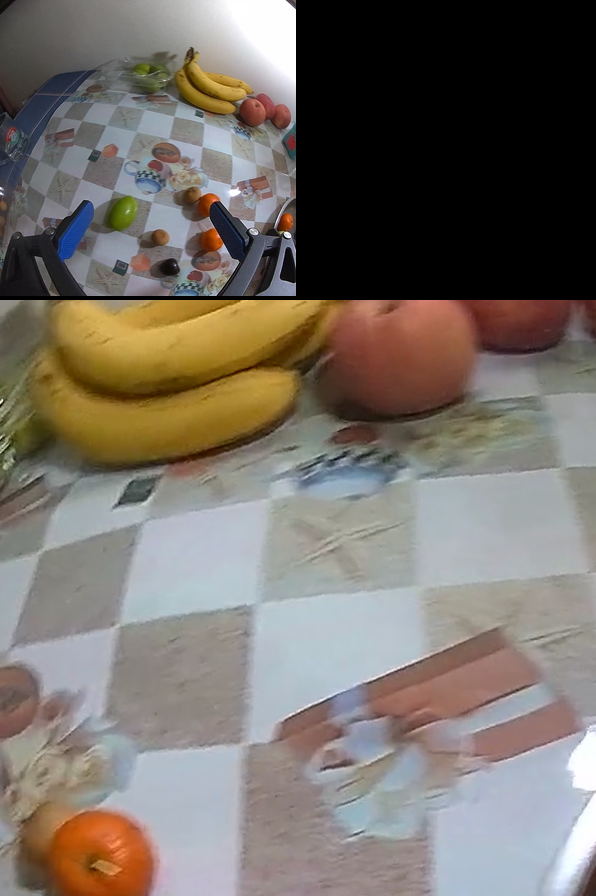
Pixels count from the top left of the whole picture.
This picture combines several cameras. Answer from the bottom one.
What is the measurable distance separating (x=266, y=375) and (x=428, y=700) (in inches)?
7.82

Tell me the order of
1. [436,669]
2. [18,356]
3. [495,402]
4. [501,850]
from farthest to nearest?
[18,356]
[495,402]
[436,669]
[501,850]

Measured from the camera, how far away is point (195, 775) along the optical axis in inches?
9.30

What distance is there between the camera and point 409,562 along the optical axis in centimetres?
26.6

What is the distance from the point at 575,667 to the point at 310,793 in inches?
4.10

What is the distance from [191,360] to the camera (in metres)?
0.324

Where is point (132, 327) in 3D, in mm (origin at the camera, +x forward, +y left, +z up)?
(351, 97, 159)

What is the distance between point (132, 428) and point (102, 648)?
13.1 centimetres

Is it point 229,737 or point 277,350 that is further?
point 277,350

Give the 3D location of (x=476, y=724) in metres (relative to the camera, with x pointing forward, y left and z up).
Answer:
(0.216, -0.061, -0.043)

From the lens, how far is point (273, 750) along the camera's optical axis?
0.232 metres

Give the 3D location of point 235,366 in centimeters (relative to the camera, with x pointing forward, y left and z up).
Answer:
(33.0, 3.5, 12.2)

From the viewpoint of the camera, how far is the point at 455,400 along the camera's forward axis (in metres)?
0.329

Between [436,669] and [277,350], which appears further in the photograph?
[277,350]

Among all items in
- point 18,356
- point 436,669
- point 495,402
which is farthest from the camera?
point 18,356

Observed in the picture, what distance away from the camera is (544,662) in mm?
222

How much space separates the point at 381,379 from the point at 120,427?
14.4 centimetres

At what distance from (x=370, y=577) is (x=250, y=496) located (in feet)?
0.274

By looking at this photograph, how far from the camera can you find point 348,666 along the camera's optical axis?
0.244 metres

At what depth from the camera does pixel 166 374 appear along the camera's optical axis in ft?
1.080

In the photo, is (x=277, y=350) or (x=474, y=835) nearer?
(x=474, y=835)

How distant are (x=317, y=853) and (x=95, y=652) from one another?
0.466ft

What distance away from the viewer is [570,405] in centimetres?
30.6
